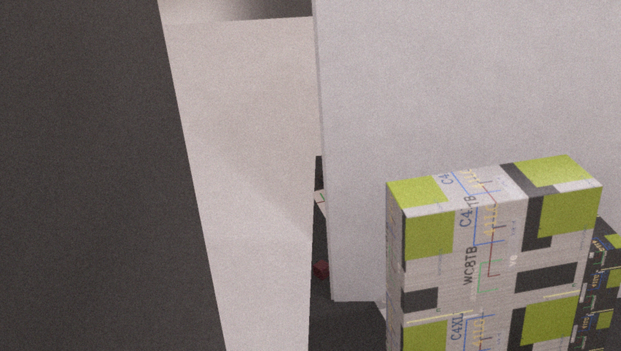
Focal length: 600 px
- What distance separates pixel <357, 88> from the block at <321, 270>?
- Approx. 31.8 cm.
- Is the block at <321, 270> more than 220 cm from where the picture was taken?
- No.
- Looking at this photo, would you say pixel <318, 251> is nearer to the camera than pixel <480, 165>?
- No.
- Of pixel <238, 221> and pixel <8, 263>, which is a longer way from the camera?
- Pixel <238, 221>.
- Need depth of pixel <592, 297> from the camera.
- Approx. 66.1 cm.
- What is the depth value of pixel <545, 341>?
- Approx. 62.2 cm.
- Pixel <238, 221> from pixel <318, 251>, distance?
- Approx. 175.3 cm.
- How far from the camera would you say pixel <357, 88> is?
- Approx. 69.2 cm.
